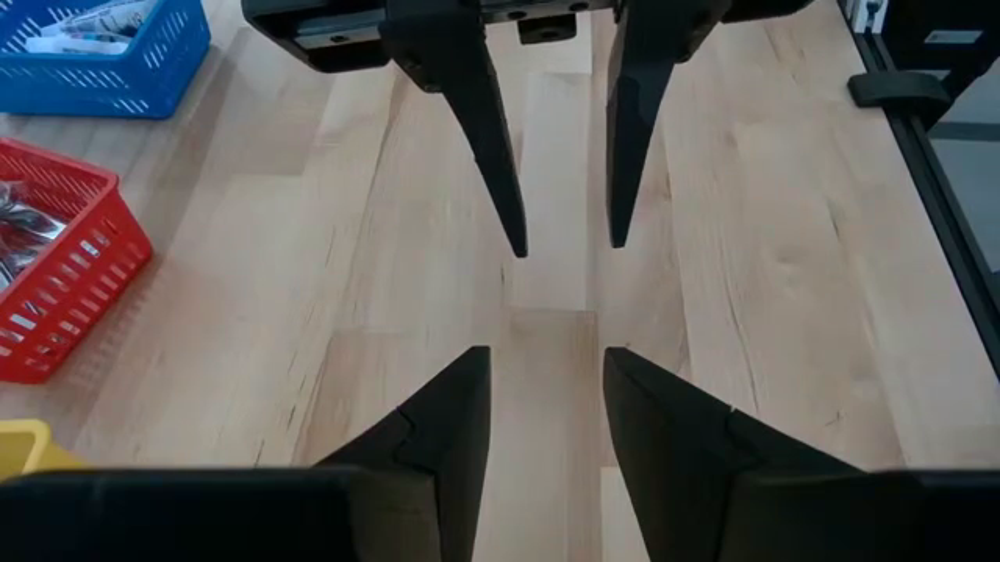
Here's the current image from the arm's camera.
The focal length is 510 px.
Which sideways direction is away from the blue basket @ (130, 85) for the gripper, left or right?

Right.

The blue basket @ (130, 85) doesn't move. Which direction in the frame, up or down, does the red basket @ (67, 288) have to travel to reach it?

Up.

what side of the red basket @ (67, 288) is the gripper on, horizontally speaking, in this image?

Right.

